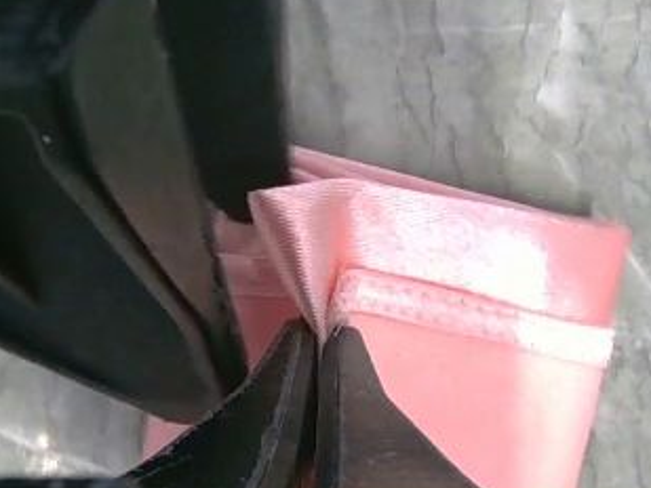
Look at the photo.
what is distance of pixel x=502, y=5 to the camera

The depth is 175 millimeters.

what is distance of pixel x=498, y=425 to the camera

The depth is 164 millimeters.

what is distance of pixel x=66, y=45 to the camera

The depth is 62 millimeters.

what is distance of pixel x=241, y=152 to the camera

The depth is 149 millimeters.

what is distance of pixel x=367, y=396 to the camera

The depth is 105 millimeters.

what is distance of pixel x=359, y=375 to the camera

The depth is 114 millimeters.

